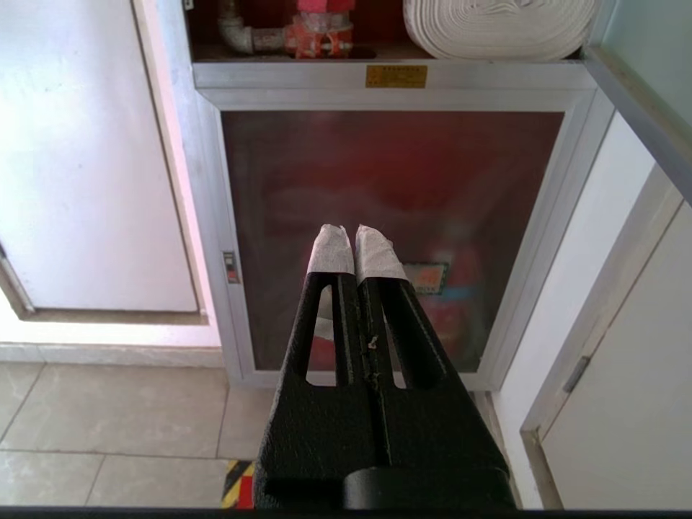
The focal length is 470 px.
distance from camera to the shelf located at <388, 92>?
Its depth is about 72 cm.

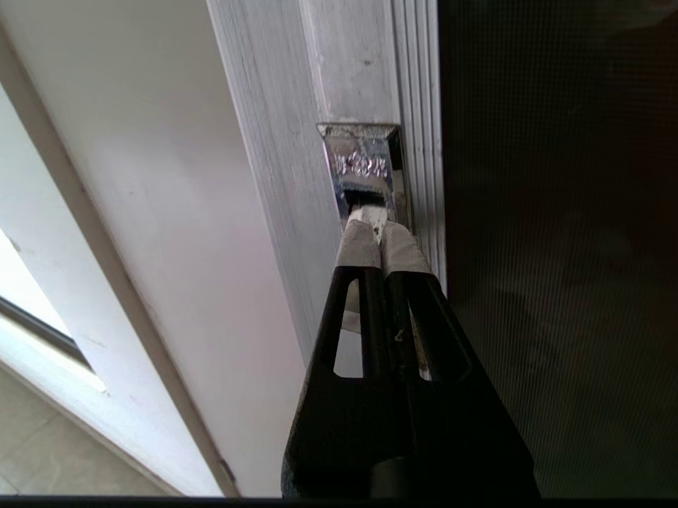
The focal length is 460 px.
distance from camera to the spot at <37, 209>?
Its depth is about 81 cm.

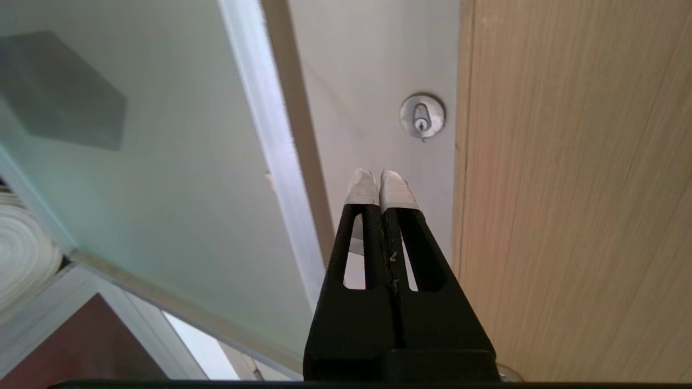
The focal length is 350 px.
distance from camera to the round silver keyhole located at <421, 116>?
Its depth is about 35 cm.

